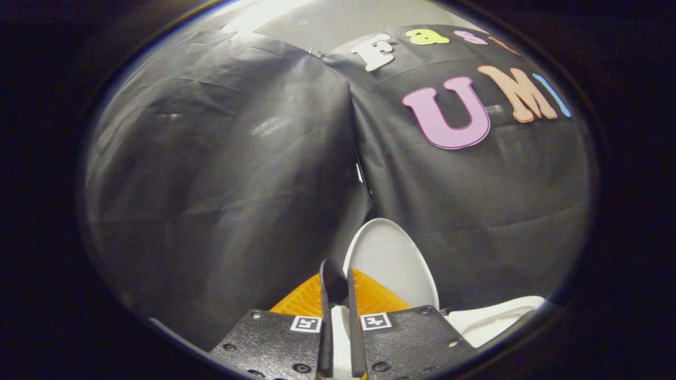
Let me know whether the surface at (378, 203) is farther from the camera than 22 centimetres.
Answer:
yep
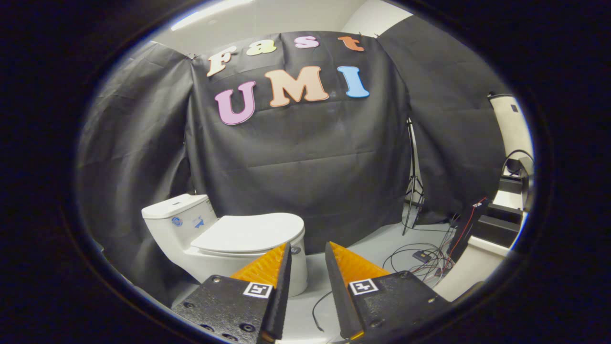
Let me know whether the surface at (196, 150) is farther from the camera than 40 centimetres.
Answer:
yep
